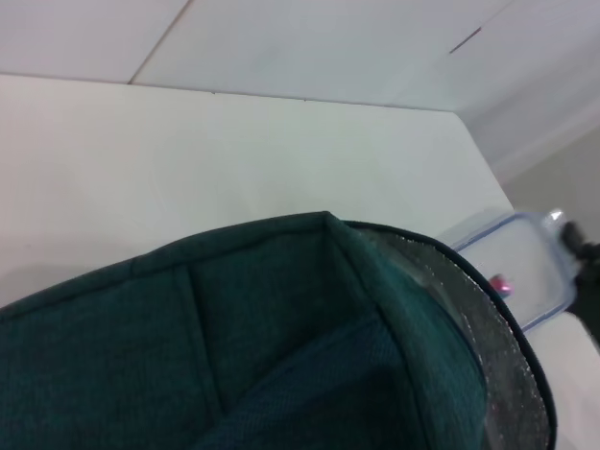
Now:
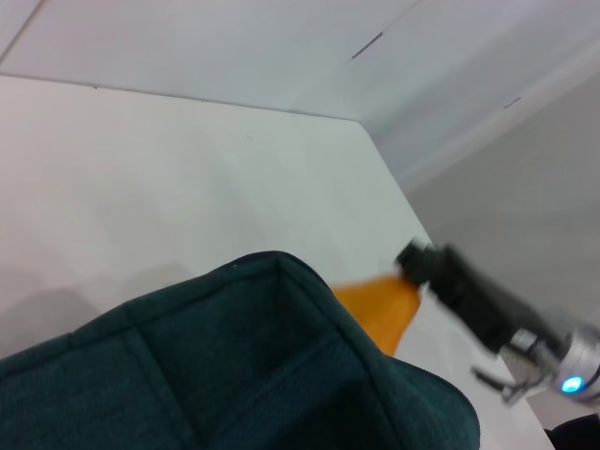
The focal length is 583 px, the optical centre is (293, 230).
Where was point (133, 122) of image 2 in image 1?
[246, 122]
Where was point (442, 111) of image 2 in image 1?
[541, 100]
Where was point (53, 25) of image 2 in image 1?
[183, 41]
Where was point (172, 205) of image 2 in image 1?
[279, 197]
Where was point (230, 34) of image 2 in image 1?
[334, 39]
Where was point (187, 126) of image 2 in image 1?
[292, 123]
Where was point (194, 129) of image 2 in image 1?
[297, 126]
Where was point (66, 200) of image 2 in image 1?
[192, 193]
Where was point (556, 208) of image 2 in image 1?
out of view
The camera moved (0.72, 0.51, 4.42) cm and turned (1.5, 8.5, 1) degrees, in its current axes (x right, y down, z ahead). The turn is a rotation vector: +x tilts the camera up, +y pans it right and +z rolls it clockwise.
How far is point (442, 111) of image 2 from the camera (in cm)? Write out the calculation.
Same point in image 1: (541, 100)
Lens distortion: small
Without the rotation = (541, 100) rotated by (-1.5, -8.5, -1) degrees = (441, 119)
Shift in y = 119 - 111 = 8 px, too small to triangulate
Depth ≈ 104.3 cm
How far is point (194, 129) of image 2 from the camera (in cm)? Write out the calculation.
Same point in image 1: (297, 126)
Lens distortion: small
Without the rotation = (297, 126) rotated by (-1.5, -8.5, -1) degrees = (208, 141)
Shift in x = 208 - 194 = 14 px
Pixels from centre = 208 - 293 = -85 px
Depth = (focal length * move right - pixels from centre * move ahead) / shift = (583 * 0.72 - (-85) * 4.42) / 14 = (419.76 - (-375.7)) / 14 = 795.46 / 14 = 56.8 cm
